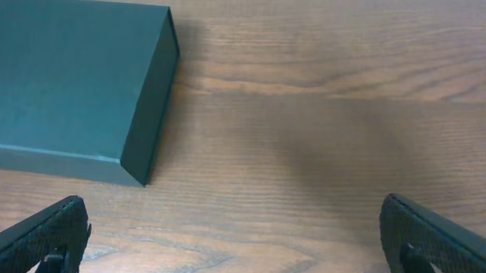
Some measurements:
The gripper needs to line up with the teal carton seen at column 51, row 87; what side-to-side move does that take?
6.5in left
how much further forward from the jaw tips to the teal carton
7.4in
